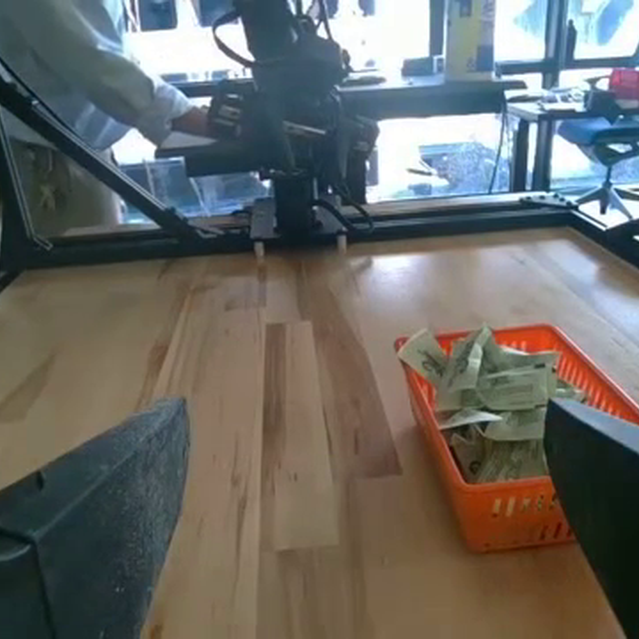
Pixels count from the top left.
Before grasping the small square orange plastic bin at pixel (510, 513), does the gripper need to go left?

no

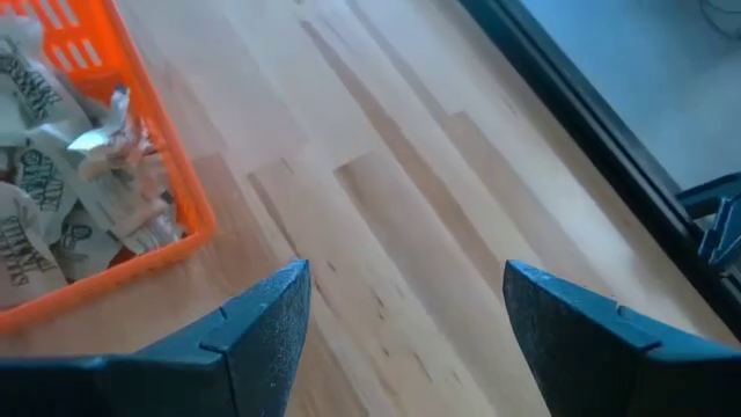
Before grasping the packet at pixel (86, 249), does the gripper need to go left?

yes

